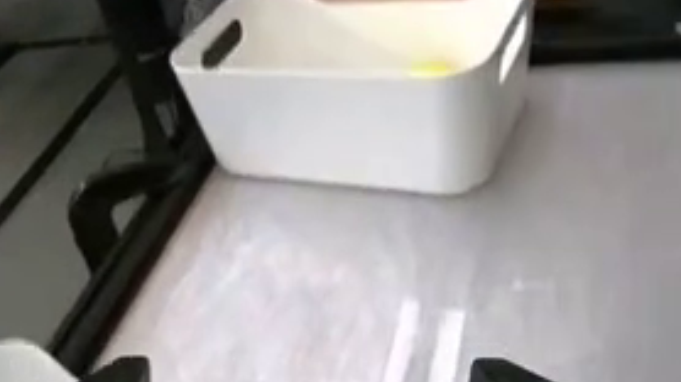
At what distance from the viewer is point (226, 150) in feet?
1.671

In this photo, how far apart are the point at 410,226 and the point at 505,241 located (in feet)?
0.172

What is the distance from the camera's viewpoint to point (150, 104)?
1877 millimetres

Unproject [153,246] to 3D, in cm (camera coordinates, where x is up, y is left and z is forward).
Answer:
(-3.3, 11.3, 46.7)

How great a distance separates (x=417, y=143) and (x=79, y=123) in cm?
200.6

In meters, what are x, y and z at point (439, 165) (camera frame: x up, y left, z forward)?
(0.013, -0.052, 0.452)

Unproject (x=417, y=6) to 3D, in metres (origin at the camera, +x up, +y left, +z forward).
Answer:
(0.120, -0.047, 0.546)

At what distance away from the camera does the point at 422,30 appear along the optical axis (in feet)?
1.817

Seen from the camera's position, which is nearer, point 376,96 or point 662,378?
point 662,378

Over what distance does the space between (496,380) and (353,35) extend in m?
0.492

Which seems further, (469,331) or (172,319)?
(172,319)

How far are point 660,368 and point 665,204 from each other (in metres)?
0.110

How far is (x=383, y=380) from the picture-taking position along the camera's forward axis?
367mm

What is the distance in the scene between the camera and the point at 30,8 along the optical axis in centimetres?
309.5

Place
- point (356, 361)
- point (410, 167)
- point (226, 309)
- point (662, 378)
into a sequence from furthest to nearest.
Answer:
point (410, 167) → point (226, 309) → point (356, 361) → point (662, 378)

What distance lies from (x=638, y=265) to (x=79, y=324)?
28.3 centimetres

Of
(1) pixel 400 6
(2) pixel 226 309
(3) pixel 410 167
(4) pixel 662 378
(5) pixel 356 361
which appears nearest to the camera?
(4) pixel 662 378

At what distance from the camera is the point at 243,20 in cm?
55.8

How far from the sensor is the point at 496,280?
0.408m

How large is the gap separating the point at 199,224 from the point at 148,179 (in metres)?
0.054

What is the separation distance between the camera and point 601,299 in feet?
1.268

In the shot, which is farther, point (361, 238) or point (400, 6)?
point (400, 6)

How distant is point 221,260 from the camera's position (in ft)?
1.491
